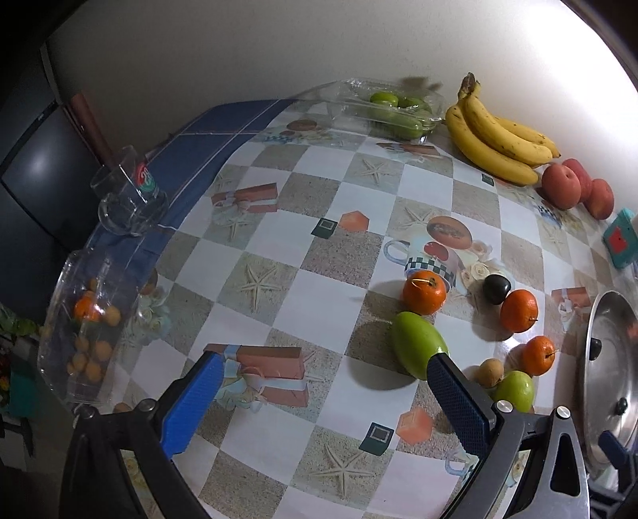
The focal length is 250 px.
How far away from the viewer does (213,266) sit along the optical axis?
0.798 feet

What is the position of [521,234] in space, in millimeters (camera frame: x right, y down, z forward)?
(241, -57, 222)

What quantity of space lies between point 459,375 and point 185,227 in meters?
0.320

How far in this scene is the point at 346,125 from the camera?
343 mm

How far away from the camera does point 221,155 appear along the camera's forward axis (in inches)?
13.51

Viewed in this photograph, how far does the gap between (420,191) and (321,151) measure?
14.5cm

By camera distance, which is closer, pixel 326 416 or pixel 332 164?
pixel 326 416

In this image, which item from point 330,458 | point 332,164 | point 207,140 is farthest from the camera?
point 207,140

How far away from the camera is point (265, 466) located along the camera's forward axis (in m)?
0.154

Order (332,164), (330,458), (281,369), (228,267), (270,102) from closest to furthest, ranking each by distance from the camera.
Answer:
(330,458) < (281,369) < (228,267) < (332,164) < (270,102)

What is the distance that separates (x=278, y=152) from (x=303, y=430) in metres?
0.337

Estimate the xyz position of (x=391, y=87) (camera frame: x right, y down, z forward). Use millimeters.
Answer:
(125, -352, 331)

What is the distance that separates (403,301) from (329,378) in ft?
0.303

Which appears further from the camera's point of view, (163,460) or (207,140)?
(207,140)

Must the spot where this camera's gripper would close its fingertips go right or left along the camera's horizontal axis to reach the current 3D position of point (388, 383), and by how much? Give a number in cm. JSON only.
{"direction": "right", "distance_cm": 5.2}

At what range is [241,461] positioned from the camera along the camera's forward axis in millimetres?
156

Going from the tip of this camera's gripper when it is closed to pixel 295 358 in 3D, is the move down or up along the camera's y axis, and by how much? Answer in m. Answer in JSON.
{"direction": "down", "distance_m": 0.030}

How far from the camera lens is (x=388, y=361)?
18.6 cm

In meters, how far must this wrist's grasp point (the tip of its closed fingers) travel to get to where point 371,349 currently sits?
0.077

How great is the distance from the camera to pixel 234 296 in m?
0.225

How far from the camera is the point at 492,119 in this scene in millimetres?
228

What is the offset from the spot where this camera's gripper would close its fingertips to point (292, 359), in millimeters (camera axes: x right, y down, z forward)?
(-25, 31, 64)

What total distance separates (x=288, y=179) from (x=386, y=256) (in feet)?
0.515

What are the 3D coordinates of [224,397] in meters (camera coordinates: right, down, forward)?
(-0.085, 0.100, 0.182)

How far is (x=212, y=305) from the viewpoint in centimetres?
22.3

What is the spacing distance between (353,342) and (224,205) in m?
0.226

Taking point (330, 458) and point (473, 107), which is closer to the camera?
point (330, 458)
